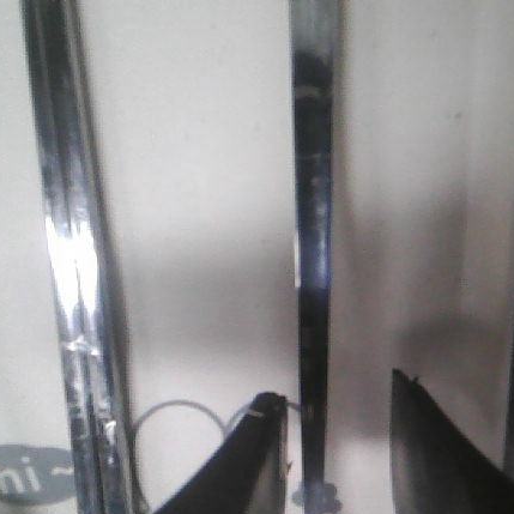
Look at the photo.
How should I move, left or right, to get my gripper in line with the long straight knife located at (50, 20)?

I'm going with left.

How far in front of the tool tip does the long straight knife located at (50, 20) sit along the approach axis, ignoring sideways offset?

Around 2.2 cm forward.

